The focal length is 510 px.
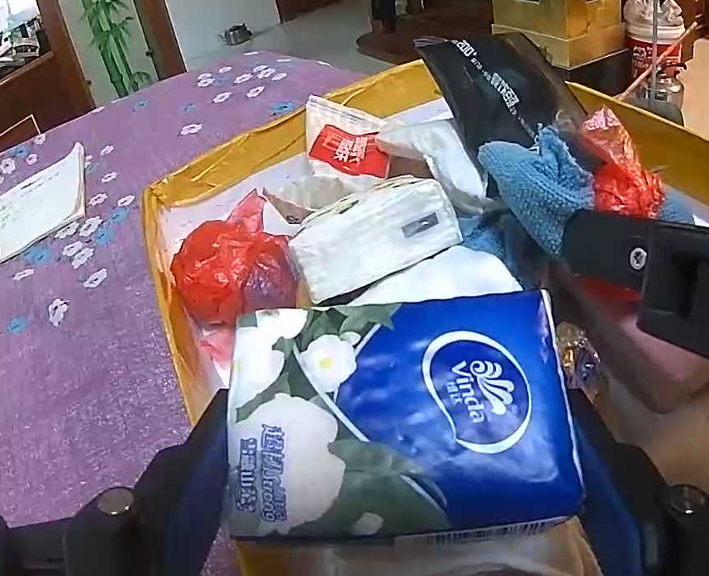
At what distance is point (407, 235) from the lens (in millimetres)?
161

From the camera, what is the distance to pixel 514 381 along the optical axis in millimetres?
100

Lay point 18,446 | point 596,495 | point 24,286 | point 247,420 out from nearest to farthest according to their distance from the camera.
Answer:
1. point 596,495
2. point 247,420
3. point 18,446
4. point 24,286

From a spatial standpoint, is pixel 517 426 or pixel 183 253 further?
pixel 183 253

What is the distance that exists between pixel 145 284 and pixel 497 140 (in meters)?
0.215

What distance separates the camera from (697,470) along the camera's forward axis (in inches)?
4.97

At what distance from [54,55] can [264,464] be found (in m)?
1.240

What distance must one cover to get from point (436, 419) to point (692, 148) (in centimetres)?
19.1

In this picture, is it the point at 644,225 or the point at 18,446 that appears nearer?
the point at 644,225

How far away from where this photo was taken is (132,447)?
0.198 meters

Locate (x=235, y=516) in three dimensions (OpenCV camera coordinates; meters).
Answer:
(-0.024, 0.046, 0.093)

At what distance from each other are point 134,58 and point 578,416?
1.438 m

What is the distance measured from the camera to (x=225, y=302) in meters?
0.219

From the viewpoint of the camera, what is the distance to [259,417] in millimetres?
103

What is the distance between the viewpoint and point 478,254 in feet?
0.495

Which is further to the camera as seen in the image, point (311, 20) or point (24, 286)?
point (311, 20)

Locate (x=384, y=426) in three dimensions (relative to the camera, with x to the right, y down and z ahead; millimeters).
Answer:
(6, 27, 99)

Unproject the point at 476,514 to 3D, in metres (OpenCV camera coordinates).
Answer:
(0.022, 0.044, 0.089)

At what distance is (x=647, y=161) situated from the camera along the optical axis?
0.221m

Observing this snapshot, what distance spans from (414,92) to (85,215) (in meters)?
0.285

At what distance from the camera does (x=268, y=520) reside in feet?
0.303

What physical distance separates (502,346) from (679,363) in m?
0.077

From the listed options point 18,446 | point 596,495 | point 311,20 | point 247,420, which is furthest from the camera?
point 311,20
